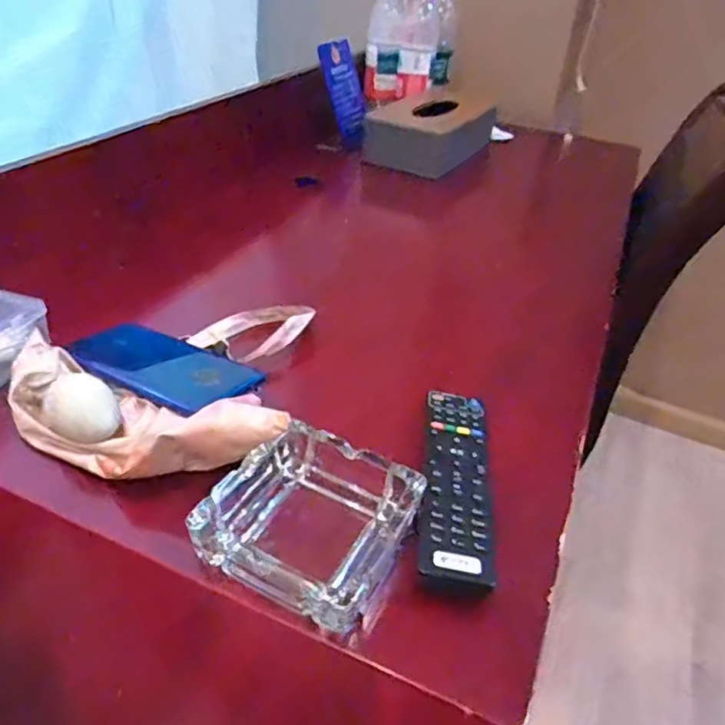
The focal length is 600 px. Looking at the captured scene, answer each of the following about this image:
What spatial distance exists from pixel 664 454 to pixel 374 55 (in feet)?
4.06

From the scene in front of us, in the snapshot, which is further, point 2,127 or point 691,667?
point 691,667

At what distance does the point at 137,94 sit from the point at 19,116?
0.24 meters

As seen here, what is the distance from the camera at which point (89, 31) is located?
0.83 meters

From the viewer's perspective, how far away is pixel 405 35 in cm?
102.6

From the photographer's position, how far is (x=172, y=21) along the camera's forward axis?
95.2cm

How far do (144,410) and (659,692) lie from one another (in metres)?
1.11

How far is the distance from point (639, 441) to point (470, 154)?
1002 mm

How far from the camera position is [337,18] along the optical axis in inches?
51.82

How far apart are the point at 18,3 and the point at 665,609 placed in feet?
4.67

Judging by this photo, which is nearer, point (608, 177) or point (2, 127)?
point (2, 127)

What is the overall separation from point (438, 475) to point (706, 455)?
1478 mm

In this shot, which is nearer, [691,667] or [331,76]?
[331,76]

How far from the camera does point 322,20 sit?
133.9 cm

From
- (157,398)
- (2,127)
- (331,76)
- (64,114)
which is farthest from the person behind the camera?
(331,76)

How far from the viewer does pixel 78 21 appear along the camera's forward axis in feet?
2.64

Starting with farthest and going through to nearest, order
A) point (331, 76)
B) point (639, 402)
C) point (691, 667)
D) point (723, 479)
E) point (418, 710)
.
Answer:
point (639, 402), point (723, 479), point (691, 667), point (331, 76), point (418, 710)

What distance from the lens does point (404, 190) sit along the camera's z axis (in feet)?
3.35

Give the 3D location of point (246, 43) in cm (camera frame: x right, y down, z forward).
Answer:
(-20.5, -56.6, 106.5)

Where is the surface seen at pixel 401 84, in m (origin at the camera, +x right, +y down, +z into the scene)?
(0.067, -0.477, 1.030)

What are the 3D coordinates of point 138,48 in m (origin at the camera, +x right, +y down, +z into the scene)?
(-0.342, -0.480, 0.917)

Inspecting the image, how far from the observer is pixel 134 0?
885 mm

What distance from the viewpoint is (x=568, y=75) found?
1081 millimetres
